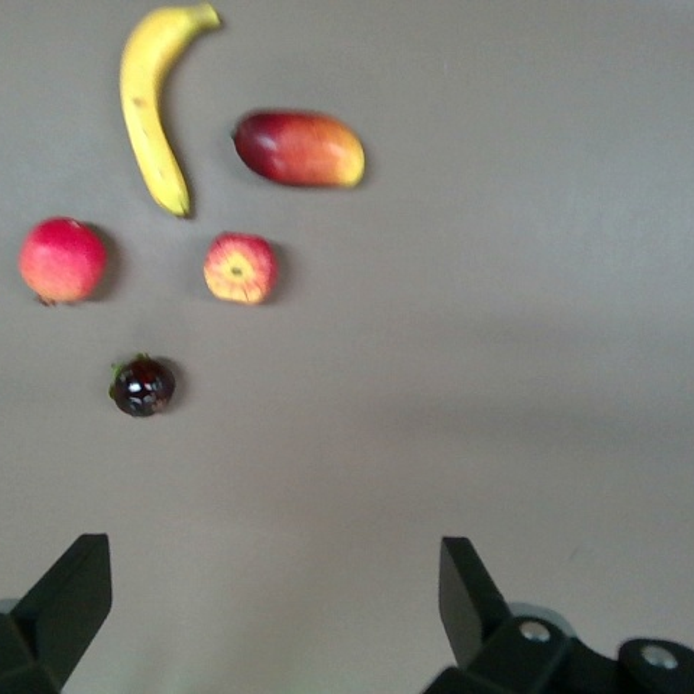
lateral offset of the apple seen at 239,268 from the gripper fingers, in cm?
5.4 centimeters left to line up with the apple seen at 239,268.
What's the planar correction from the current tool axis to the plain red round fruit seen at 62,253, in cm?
The in-plane displacement from the gripper axis to the plain red round fruit seen at 62,253 amounts to 21.6 centimeters left and 12.2 centimeters up.
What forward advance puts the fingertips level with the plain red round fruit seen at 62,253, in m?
Still 0.358 meters.
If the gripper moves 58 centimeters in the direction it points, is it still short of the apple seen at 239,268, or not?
No
